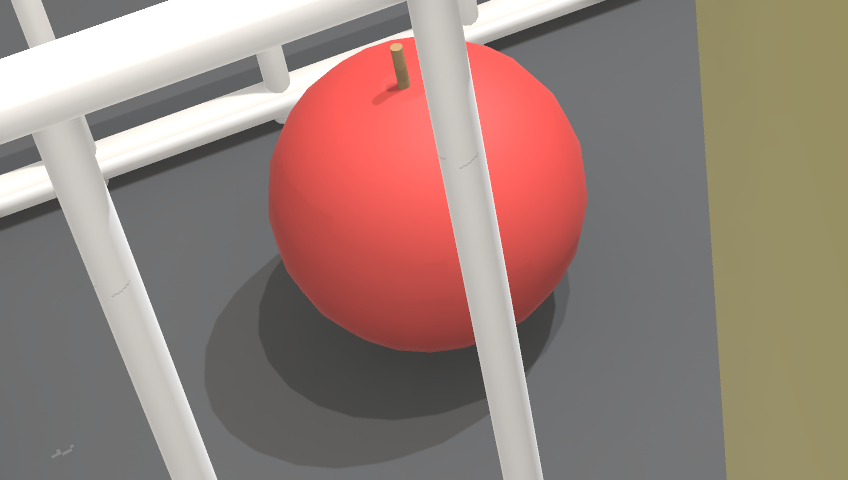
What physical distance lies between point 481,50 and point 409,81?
0.070ft

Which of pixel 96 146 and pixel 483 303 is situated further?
pixel 96 146

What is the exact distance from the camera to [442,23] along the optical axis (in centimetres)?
24.7

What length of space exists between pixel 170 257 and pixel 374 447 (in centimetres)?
7.9

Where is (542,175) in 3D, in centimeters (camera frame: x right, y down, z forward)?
(2.4, -1.3, 39.1)

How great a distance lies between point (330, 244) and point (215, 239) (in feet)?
0.251

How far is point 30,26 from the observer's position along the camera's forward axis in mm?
439

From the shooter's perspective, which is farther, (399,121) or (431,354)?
(431,354)

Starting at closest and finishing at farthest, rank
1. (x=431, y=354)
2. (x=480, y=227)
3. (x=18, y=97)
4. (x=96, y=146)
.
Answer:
(x=18, y=97), (x=480, y=227), (x=431, y=354), (x=96, y=146)

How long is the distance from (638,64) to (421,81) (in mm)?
102

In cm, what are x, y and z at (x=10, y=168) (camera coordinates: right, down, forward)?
(-10.3, -1.8, 48.8)

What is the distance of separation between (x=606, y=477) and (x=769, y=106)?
17.6cm

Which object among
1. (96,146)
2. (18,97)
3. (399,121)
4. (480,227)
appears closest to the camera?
(18,97)

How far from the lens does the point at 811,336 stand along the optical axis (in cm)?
24.2

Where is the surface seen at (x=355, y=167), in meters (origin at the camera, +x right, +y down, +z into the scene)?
(-0.013, -0.014, 0.386)

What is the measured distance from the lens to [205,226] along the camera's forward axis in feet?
1.520

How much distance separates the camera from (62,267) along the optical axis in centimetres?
46.1

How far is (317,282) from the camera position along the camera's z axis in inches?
15.68

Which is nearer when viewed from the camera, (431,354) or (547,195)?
(547,195)

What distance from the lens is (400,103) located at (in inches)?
15.33

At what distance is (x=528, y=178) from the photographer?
0.388 meters

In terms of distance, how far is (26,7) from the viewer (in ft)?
1.429

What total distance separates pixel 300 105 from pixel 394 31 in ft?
0.331
